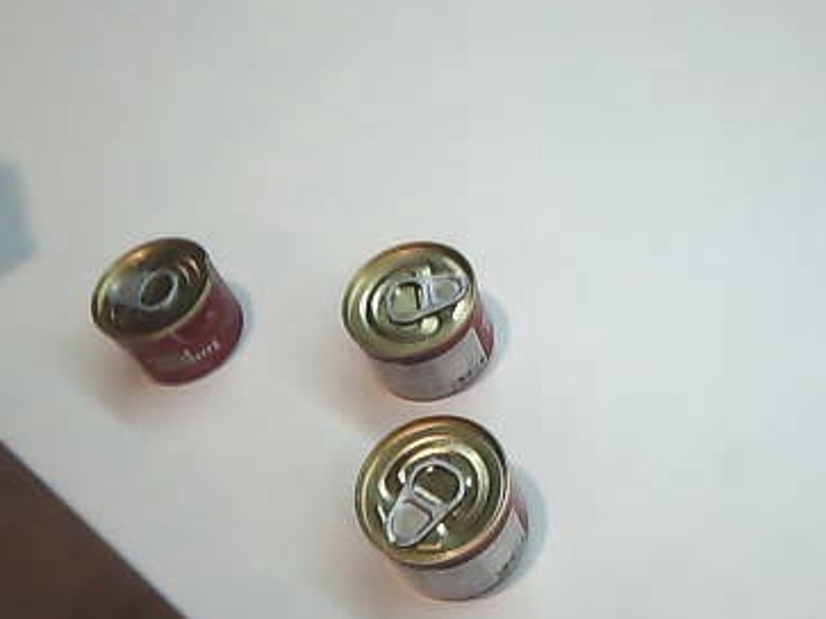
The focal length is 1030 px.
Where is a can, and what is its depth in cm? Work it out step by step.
Position in the image: (167, 308)
Opposite edges: (120, 257), (225, 361)
Size in pixels = √((225 − 120)² + (361 − 257)²) = 148 px
Real size ≈ 6.5 cm
Depth = focal length × real size / size in pixels = 1030 × 6.5 / 148 = 45.2 cm
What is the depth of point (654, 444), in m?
0.377
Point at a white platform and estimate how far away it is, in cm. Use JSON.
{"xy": [754, 46], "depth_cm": 48.6}
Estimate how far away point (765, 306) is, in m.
0.400
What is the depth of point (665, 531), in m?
0.357
